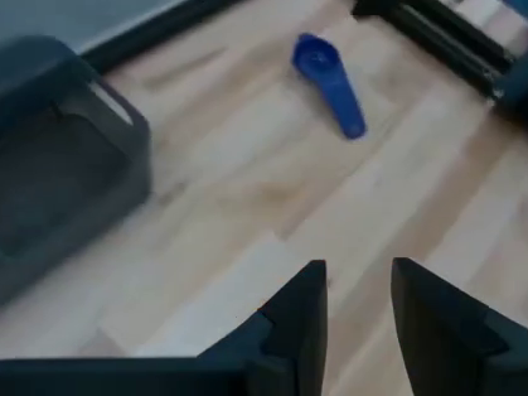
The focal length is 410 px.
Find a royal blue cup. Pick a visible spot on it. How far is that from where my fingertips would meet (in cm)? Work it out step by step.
Where the fingertips would meet: at (359, 276), depth ≈ 11.0 cm
Royal blue cup: at (329, 85), depth ≈ 44.9 cm
Forward = object depth − fingertip depth = 44.9 − 11.0 = 33.9 cm
Right of the fingertips ≈ -0.1 cm
Down from the fingertips ≈ -15.1 cm
Straight-line distance = √(forward² + right² + down²) = √(33.9² + (-0.1)² + (-15.1)²) = 37.1 cm
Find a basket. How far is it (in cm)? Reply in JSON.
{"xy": [22, 183], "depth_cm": 34.1}
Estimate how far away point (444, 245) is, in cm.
41.5
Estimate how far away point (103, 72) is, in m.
0.416
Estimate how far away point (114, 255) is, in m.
0.332
